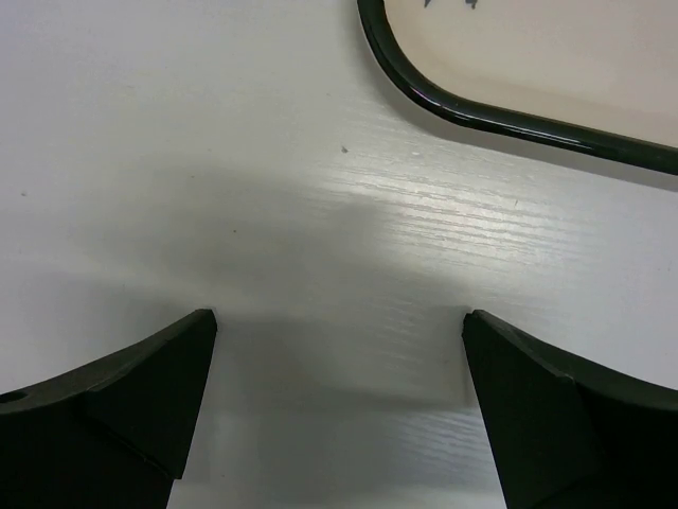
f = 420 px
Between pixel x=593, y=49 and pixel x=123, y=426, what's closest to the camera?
Pixel x=123, y=426.
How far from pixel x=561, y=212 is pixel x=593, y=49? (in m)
About 0.055 m.
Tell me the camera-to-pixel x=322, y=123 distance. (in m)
About 0.143 m.
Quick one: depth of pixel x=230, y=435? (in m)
About 0.150 m.
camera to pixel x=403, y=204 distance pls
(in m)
About 0.144 m.
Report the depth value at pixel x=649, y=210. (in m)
About 0.144 m.
